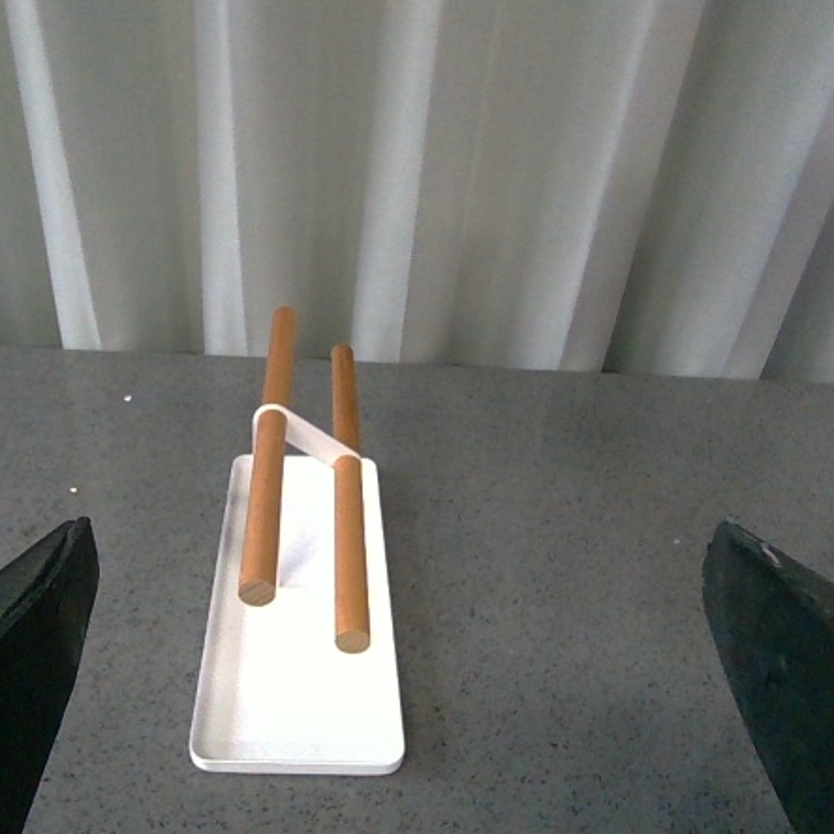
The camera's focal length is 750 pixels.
end-effector offset to the white tray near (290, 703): left by 2.7 cm, then down by 26.5 cm, then forward by 17.9 cm
